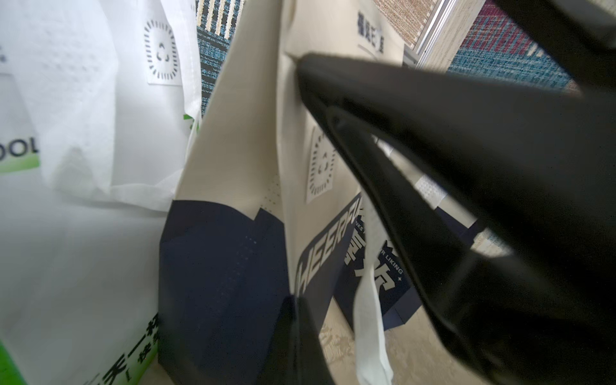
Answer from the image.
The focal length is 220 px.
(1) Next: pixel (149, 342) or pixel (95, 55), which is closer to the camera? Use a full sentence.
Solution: When pixel (149, 342) and pixel (95, 55) are compared by distance to the camera, the closer is pixel (95, 55).
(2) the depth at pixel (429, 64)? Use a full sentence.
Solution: In camera coordinates, pixel (429, 64) has a depth of 23.2 inches.
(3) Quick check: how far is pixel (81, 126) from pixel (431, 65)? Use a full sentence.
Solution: The 3D distance between pixel (81, 126) and pixel (431, 65) comes to 29.1 inches.
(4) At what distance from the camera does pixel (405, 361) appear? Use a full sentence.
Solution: The z-distance from the camera to pixel (405, 361) is 10.7 inches.
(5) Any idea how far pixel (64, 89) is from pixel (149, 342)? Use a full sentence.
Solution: Measured point to point, pixel (64, 89) and pixel (149, 342) are 6.4 inches apart.
